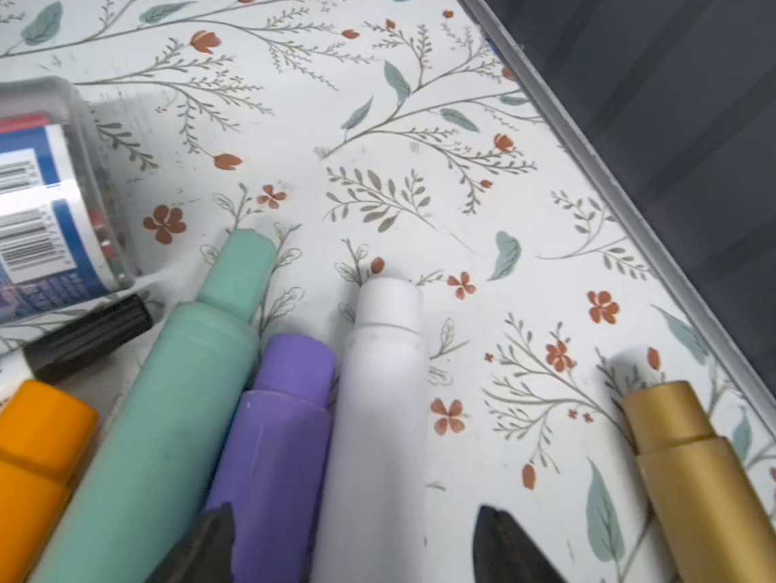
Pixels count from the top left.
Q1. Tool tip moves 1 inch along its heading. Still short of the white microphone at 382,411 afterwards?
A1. Yes

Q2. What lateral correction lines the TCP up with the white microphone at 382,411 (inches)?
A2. It comes to 0.2 inches right.

